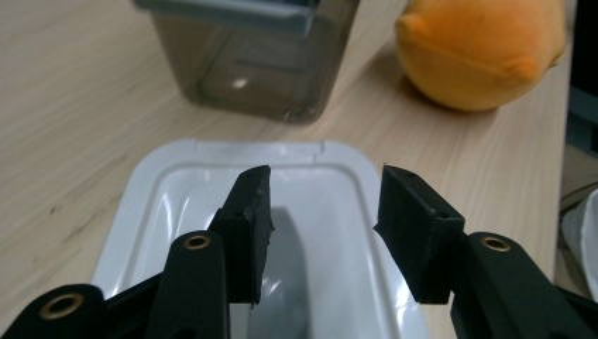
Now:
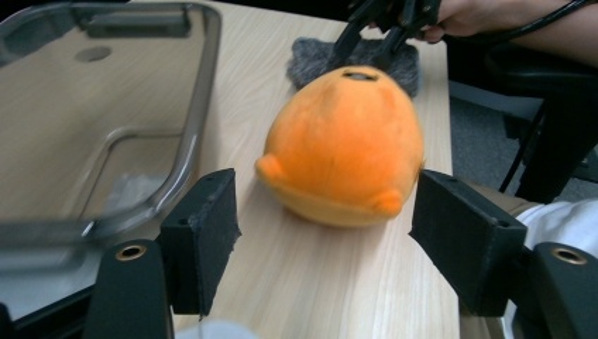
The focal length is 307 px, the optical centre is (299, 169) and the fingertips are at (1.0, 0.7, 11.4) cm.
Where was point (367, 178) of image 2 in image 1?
[512, 39]
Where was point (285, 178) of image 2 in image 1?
[426, 33]
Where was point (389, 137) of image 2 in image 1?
[542, 9]
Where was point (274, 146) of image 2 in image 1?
[418, 6]
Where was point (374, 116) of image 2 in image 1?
out of view
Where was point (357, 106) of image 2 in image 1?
out of view
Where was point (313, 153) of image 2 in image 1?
[463, 8]
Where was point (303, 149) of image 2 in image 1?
[453, 6]
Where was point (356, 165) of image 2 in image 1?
[504, 24]
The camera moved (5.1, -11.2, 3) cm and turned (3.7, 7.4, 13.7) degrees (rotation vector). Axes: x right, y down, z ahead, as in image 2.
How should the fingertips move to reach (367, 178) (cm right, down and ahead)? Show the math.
Match in image 1: (512, 39)
Lens distortion: small
Corrected for the turn = (512, 39) rotated by (-3.7, -7.4, -13.7) degrees = (423, 32)
Shift in y = 32 − 178 = -146 px
Pixels from centre = 32 − 169 = -137 px
Depth = (focal length × move down − pixels from centre × move ahead) / shift = (307 × (-11.2) − (-137) × 3) / (-146) = (-3438.4 − (-411)) / (-146) = -3027.4 / (-146) = 20.7 cm
Right of the camera = (x − centre x) × depth / focal length = (367 − 299) × 20.7 / 307 = 4.6 cm
Down from the camera = (y − centre y) × depth / focal length = (178 − 169) × 20.7 / 307 = 0.6 cm
From the fingertips = (right, down, depth) − fingertips = (4.6, 0.6, 20.7) − (1.0, 0.7, 11.4) = (3.6, -0.1, 9.3) cm
If I closed now, would that point be between the fingertips? no
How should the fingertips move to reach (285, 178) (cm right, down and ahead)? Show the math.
Match in image 1: (426, 33)
Lens distortion: small
Corrected for the turn = (426, 33) rotated by (-3.7, -7.4, -13.7) degrees = (349, 41)
Shift in y = 41 − 178 = -137 px
Pixels from centre = 41 − 169 = -128 px
Depth = (focal length × move down − pixels from centre × move ahead) / shift = (307 × (-11.2) − (-128) × 3) / (-137) = (-3438.4 − (-384)) / (-137) = -3054.4 / (-137) = 22.3 cm
Right of the camera = (x − centre x) × depth / focal length = (285 − 299) × 22.3 / 307 = -1.0 cm
Down from the camera = (y − centre y) × depth / focal length = (178 − 169) × 22.3 / 307 = 0.7 cm
From the fingertips = (right, down, depth) − fingertips = (-1.0, 0.7, 22.3) − (1.0, 0.7, 11.4) = (-2.0, 0.0, 10.9) cm
If I closed now, would that point be between the fingertips? no
